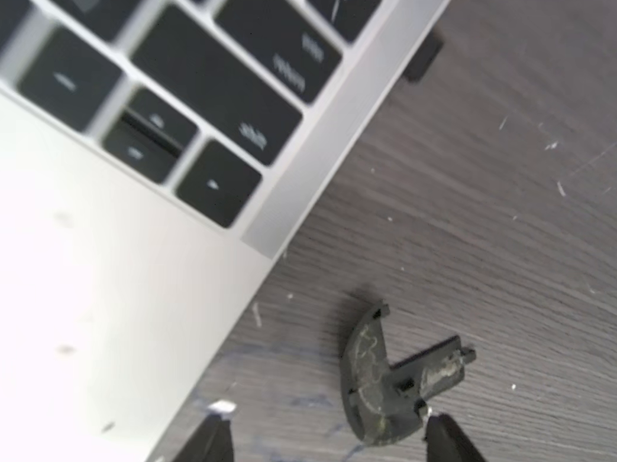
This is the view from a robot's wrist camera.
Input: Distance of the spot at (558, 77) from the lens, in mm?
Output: 140 mm.
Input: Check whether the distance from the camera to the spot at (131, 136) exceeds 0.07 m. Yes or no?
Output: Yes.
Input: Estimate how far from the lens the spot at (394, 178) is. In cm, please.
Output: 12.8 cm.
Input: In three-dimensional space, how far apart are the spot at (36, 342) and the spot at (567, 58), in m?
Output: 0.188 m.
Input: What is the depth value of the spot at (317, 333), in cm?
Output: 13.5 cm.
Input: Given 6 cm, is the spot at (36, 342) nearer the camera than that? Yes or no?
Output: No.
